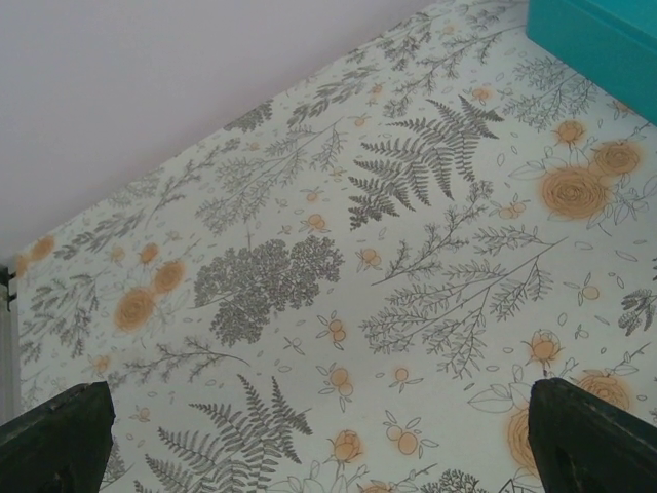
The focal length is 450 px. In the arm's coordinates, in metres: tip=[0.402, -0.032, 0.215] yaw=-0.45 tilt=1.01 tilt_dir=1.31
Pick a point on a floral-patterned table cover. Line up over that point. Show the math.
Floral-patterned table cover: at (439, 236)
Going straight down, the gripper lands at: (421, 474)
Error right in the picture ~ 0.034 m
Error up in the picture ~ 0.159 m
Picture right, in the arm's axes = (cos(yaw), sin(yaw)) = (cos(-0.45), sin(-0.45)) = (0.900, -0.435)
Picture up, in the arm's axes = (-sin(yaw), cos(yaw)) = (0.435, 0.900)
Move = error right * picture right + error up * picture up = 0.034 * (0.900, -0.435) + 0.159 * (0.435, 0.900) = (0.100, 0.128) m
New position = tip + move = (0.402, -0.032) + (0.100, 0.128) = (0.502, 0.096) m
Distance to move = sqrt(0.100**2 + 0.128**2) = 0.162 m
Lined up already (within 0.02 m)? 0.162 >= 0.02, so no
